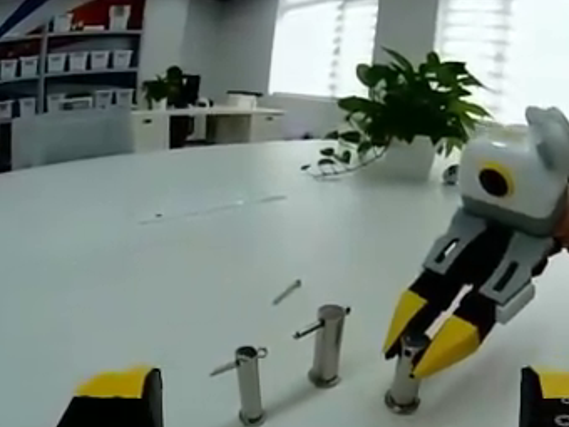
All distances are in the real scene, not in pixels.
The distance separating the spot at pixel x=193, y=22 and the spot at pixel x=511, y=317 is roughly 5.9 m.
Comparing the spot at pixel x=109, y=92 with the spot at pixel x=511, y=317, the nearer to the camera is the spot at pixel x=511, y=317.
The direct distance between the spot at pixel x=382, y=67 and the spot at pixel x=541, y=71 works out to 1.8 m.
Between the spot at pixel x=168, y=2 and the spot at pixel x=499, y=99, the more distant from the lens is the spot at pixel x=168, y=2.
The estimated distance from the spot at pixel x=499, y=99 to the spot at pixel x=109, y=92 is 4.9 m.
